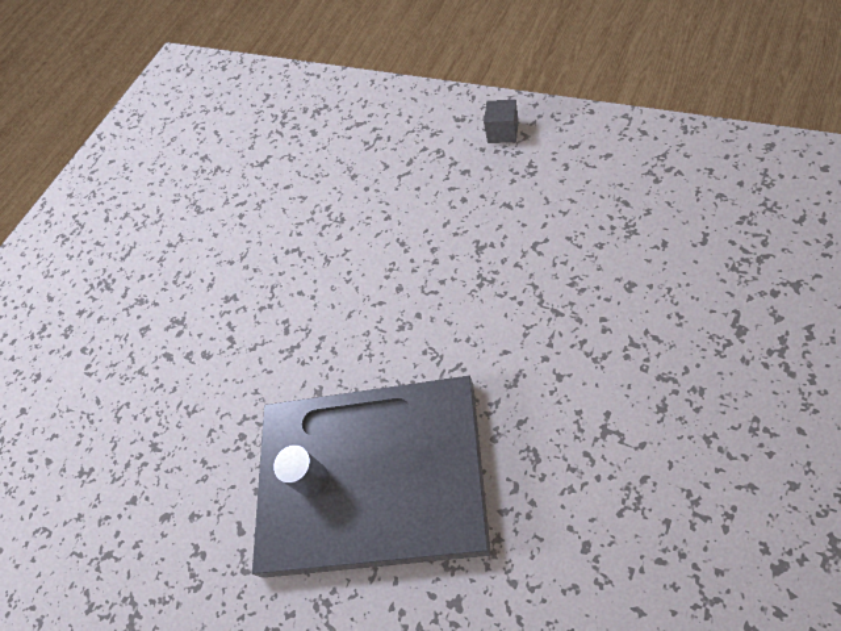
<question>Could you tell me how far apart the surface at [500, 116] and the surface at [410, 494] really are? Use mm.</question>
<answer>About 273 millimeters</answer>
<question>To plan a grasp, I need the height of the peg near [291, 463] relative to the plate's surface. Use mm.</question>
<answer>About 31 millimeters</answer>
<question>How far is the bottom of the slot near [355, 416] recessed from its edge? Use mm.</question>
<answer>About 5 millimeters</answer>
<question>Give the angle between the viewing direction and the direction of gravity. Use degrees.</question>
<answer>About 32°</answer>
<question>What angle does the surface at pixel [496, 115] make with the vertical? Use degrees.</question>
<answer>About 88°</answer>
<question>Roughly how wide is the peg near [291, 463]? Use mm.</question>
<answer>About 20 millimeters</answer>
